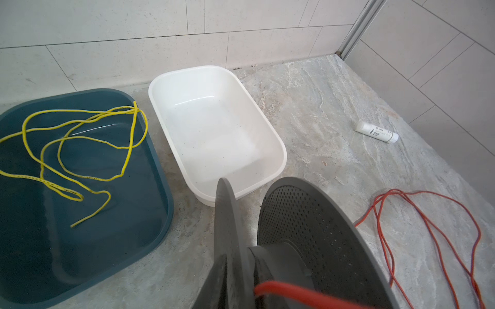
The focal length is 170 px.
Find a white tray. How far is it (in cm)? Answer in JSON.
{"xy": [214, 134], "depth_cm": 34.1}
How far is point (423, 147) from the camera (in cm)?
45.4
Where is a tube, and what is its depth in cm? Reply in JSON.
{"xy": [377, 131], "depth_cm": 41.2}
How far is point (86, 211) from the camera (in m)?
0.238
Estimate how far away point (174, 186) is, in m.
0.282
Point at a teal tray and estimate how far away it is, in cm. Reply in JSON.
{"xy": [128, 234], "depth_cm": 23.6}
